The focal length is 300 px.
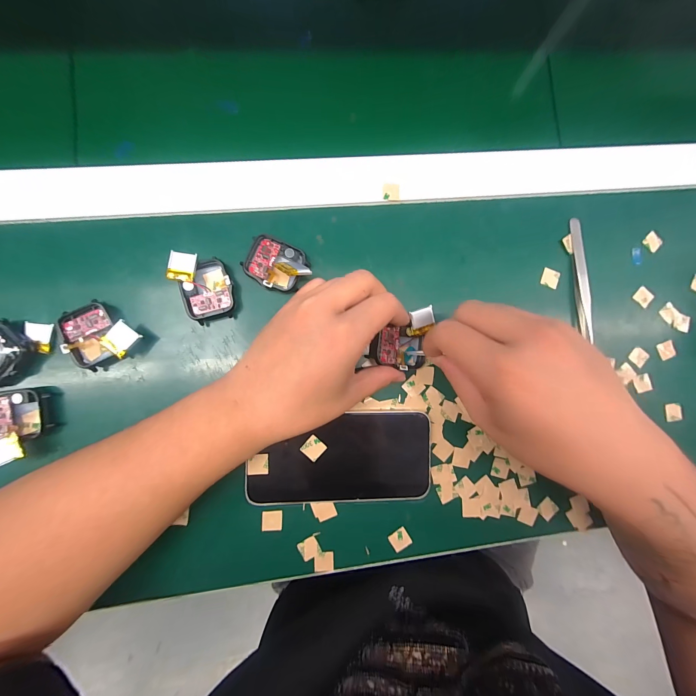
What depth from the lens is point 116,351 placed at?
0.699 feet

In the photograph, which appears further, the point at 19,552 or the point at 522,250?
the point at 522,250

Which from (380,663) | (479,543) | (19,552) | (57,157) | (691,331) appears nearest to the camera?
(19,552)

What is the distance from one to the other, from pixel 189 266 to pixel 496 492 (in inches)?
12.11

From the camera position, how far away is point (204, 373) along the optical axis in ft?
0.767

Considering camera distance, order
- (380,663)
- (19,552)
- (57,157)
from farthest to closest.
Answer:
(57,157), (380,663), (19,552)

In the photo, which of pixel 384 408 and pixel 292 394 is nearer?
pixel 292 394

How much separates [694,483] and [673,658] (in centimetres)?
18.2

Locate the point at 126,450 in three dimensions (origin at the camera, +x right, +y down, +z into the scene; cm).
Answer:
(-13.4, 6.2, 17.8)

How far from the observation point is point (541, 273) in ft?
0.858

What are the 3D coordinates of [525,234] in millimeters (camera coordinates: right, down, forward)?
(159, -102, 264)

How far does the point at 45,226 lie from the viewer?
0.734 feet

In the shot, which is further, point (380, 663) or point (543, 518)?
point (543, 518)

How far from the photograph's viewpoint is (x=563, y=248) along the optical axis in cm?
26.3

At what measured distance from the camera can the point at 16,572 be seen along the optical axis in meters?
0.151

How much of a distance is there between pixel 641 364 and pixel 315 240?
0.310 m

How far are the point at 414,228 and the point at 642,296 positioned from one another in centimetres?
22.0

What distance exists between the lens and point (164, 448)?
0.176m

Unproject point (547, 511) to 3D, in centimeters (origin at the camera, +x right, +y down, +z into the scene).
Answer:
(17.3, 14.2, 25.5)

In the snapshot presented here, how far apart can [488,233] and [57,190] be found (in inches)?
41.65

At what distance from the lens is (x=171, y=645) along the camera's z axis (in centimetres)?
100.4

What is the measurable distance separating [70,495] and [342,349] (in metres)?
0.175

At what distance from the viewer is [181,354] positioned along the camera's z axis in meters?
0.231
